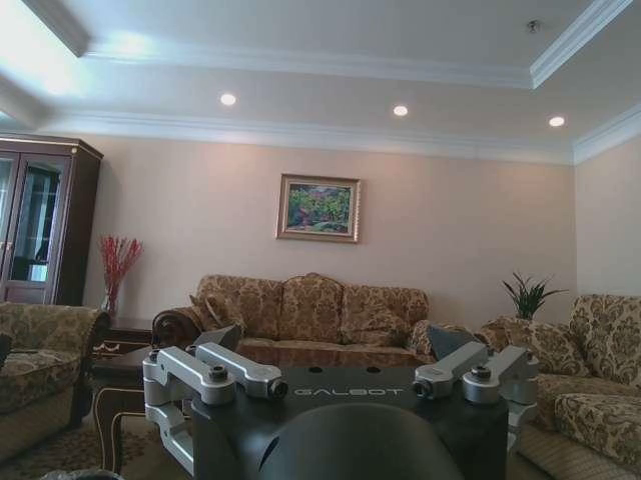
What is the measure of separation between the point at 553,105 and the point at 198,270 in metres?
3.37

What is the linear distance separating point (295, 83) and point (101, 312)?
2.15m

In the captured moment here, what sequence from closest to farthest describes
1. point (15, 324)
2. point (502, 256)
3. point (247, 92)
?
point (15, 324) < point (247, 92) < point (502, 256)

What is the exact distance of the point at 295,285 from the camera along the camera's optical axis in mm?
3427

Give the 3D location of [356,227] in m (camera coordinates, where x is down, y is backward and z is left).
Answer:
(-0.143, -3.716, -0.384)

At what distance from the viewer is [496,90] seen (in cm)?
299.2

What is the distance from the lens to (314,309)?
333.2 centimetres

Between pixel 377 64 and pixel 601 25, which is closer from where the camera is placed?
pixel 601 25

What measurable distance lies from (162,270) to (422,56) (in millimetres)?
2848

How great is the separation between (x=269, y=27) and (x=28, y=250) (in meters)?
2.71

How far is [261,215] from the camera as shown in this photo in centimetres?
373.8

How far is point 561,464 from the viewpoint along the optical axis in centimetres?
175.2

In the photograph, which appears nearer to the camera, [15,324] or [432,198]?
[15,324]

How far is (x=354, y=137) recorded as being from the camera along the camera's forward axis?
384.5 centimetres

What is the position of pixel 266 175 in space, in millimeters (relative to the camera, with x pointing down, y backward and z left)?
(-650, -3793, 468)

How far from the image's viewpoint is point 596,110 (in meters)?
3.21

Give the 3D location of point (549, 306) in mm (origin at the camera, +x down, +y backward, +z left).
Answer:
(607, -3676, -2214)

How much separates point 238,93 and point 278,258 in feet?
4.91

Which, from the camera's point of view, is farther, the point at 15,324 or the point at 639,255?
the point at 639,255

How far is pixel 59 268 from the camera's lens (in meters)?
3.24

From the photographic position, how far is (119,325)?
311.6 cm

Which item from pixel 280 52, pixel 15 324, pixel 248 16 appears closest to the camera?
pixel 15 324

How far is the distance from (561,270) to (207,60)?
3.64 meters
